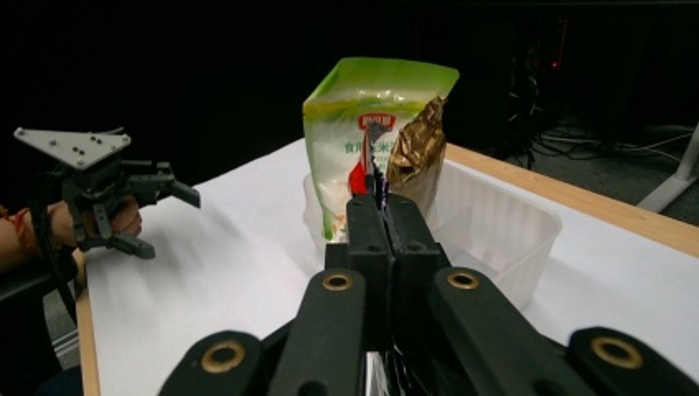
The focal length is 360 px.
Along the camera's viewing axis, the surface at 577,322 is 30.6 centimetres out.
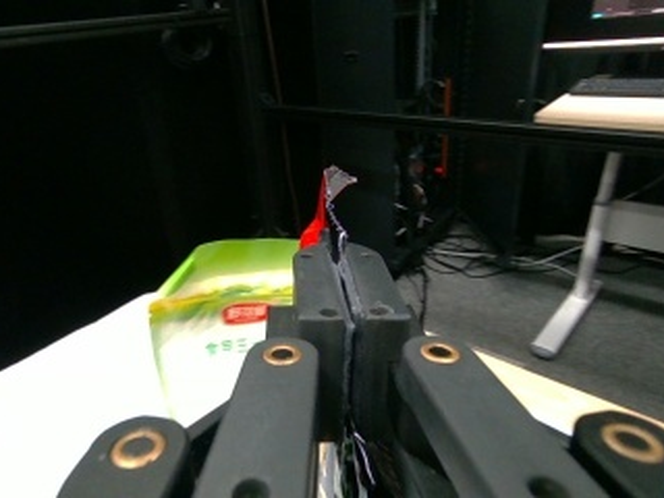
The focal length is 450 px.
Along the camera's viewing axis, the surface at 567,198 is 197.7 centimetres out.
